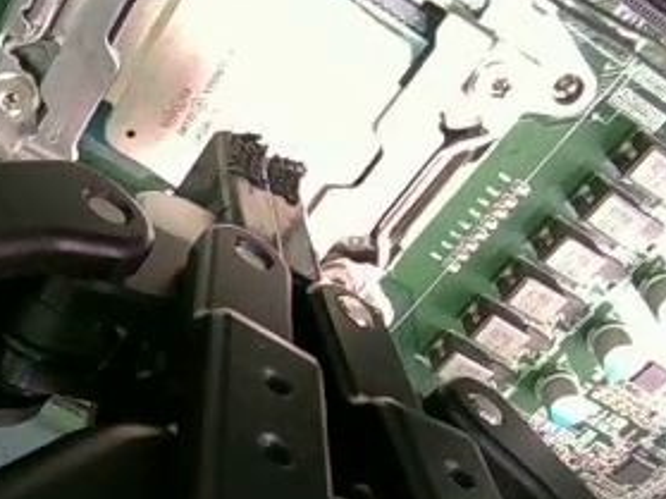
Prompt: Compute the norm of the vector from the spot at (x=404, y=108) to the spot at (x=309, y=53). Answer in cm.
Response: 2 cm

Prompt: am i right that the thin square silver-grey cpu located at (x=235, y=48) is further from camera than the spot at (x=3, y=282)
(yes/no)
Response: yes

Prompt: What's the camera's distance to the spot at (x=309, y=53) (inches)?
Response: 7 in

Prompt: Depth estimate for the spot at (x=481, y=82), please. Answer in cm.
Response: 17 cm

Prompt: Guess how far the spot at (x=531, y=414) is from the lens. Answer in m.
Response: 0.22 m

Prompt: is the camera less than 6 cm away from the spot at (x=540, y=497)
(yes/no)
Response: no

